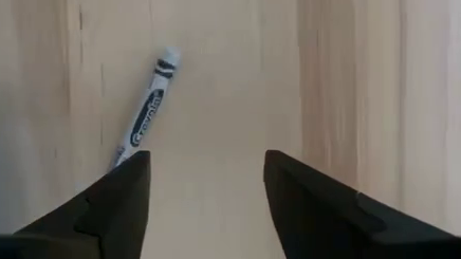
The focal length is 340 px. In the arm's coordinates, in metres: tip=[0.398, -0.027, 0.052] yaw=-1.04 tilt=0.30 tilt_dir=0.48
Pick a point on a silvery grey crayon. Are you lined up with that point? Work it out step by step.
Silvery grey crayon: at (167, 62)
Spot straight below the gripper: (200, 135)
Gap right in the image: about -0.016 m
Gap up in the image: about 0.035 m
Image right, in the arm's axes = (cos(yaw), sin(yaw)) = (cos(-1.04), sin(-1.04)) = (0.506, -0.862)
Image up, in the arm's axes = (-sin(yaw), cos(yaw)) = (0.862, 0.506)
Move = gap right * image right + gap up * image up = -0.016 * (0.506, -0.862) + 0.035 * (0.862, 0.506) = (0.022, 0.032) m
Goal = tip + move = (0.398, -0.027) + (0.022, 0.032) = (0.420, 0.005) m
Length of the move = sqrt(0.022^2 + 0.032^2) = 0.039 m
Lined up (within 0.02 m)? 0.039 >= 0.02, so no
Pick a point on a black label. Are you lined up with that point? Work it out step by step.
Black label: at (153, 100)
Spot straight below the gripper: (200, 135)
Gap right in the image: about -0.023 m
Gap up in the image: about 0.017 m
Image right, in the arm's axes = (cos(yaw), sin(yaw)) = (cos(-1.04), sin(-1.04)) = (0.506, -0.862)
Image up, in the arm's axes = (-sin(yaw), cos(yaw)) = (0.862, 0.506)
Move = gap right * image right + gap up * image up = -0.023 * (0.506, -0.862) + 0.017 * (0.862, 0.506) = (0.003, 0.028) m
Goal = tip + move = (0.398, -0.027) + (0.003, 0.028) = (0.401, 0.001) m
Length of the move = sqrt(0.003^2 + 0.028^2) = 0.028 m
Lined up (within 0.02 m)? 0.028 >= 0.02, so no
